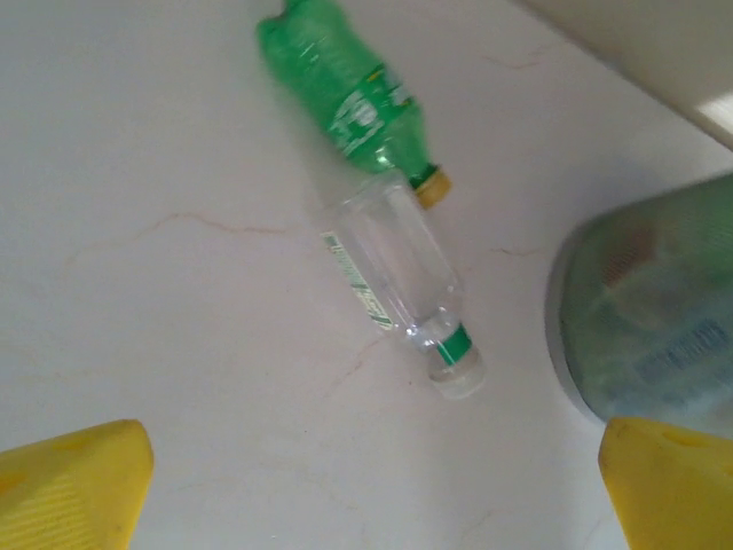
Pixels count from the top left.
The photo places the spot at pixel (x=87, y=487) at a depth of 75mm.
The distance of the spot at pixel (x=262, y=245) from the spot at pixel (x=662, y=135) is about 451mm.
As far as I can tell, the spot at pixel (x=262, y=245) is 301mm from the camera.
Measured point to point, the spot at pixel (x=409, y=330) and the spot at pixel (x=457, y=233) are 110mm apart.
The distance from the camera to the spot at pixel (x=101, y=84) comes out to 271mm.
